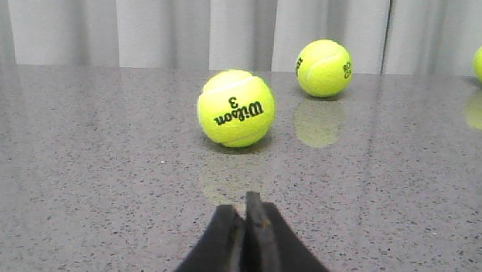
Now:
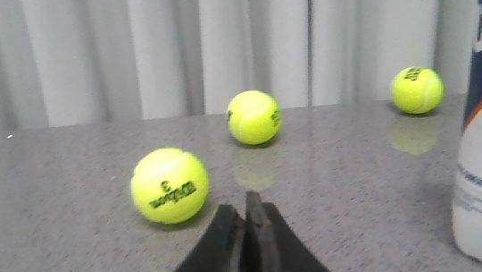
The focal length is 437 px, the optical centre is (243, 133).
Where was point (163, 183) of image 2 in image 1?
[231, 99]
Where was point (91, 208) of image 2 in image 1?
[155, 129]
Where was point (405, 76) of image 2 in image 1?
out of view
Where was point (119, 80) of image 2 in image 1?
[190, 27]
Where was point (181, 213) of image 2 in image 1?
[244, 135]
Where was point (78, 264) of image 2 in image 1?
[139, 167]
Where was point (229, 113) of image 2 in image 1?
[299, 61]
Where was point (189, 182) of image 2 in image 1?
[257, 103]
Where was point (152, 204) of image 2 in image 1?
[217, 120]
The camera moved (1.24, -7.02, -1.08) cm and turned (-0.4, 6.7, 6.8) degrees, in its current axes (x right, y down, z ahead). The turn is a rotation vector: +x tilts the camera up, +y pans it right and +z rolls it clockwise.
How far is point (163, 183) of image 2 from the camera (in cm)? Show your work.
In image 1: (231, 99)
Lens distortion: small
Corrected for the turn = (231, 99) rotated by (0.4, -6.7, -6.8) degrees = (175, 100)
Disparity in y = 100 − 183 = -83 px
Pixels from centre = 100 − 133 = -33 px
Depth = (focal length × move down − pixels from centre × move ahead) ÷ disparity = (437 × (-7.02) − (-33) × (-1.08)) ÷ (-83) = (-3067.74 − 35.64) ÷ (-83) = -3103.38 ÷ (-83) = 37.4 cm
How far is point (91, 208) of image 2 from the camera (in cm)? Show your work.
In image 1: (155, 129)
Lens distortion: small
Corrected for the turn = (155, 129) rotated by (0.4, -6.7, -6.8) degrees = (100, 140)
Disparity in y = 140 − 208 = -68 px
Pixels from centre = 140 − 133 = 7 px
Depth = (focal length × move down − pixels from centre × move ahead) ÷ disparity = (437 × (-7.02) − 7 × (-1.08)) ÷ (-68) = (-3067.74 − (-7.56)) ÷ (-68) = -3060.18 ÷ (-68) = 45.0 cm
